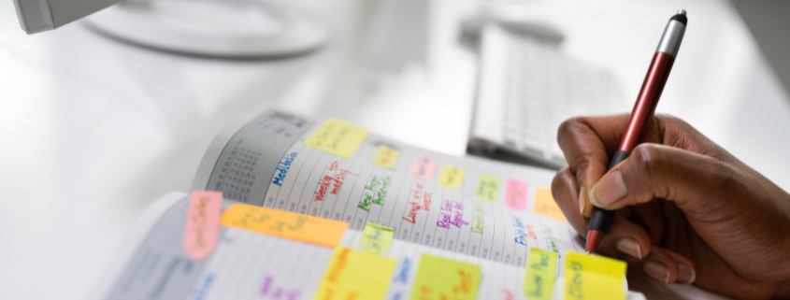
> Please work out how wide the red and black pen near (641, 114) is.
1.1 cm
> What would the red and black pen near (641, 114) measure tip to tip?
15.4 cm
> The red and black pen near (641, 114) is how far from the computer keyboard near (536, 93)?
18.7 cm
